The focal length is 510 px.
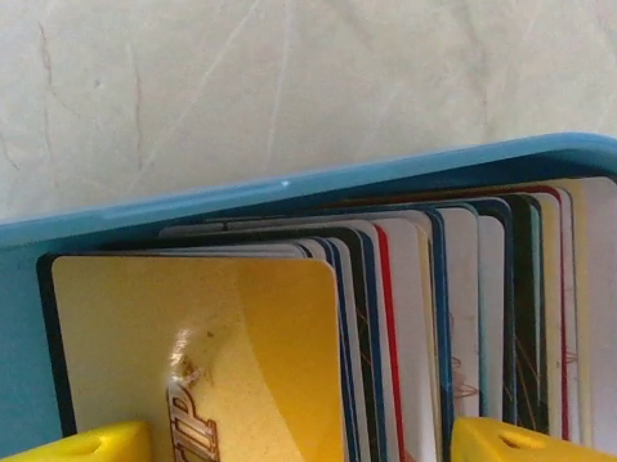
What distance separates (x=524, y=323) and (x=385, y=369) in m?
0.03

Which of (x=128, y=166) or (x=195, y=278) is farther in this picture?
(x=128, y=166)

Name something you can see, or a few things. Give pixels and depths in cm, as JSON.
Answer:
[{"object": "cards", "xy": [403, 336], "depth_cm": 8.6}, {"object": "gold card", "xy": [210, 373], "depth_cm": 8.2}]

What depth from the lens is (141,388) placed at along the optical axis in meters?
0.09

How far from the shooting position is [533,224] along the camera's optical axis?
0.09 metres

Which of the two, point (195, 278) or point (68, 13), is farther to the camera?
point (68, 13)

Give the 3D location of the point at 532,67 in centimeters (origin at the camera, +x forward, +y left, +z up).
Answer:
(13.4, -5.8, 4.2)

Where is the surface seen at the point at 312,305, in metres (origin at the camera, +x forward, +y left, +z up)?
(0.077, -0.001, -0.011)

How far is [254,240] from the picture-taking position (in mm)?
88

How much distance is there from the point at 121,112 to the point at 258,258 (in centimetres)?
5.0

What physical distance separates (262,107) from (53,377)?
73 millimetres

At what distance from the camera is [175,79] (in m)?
0.11

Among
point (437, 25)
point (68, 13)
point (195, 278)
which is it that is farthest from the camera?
point (437, 25)

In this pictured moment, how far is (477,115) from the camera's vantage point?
13.0cm

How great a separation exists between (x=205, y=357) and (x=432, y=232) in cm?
4.4

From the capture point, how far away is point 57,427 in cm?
10.5

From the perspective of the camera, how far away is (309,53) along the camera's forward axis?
4.57 inches

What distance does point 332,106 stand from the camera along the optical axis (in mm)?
119
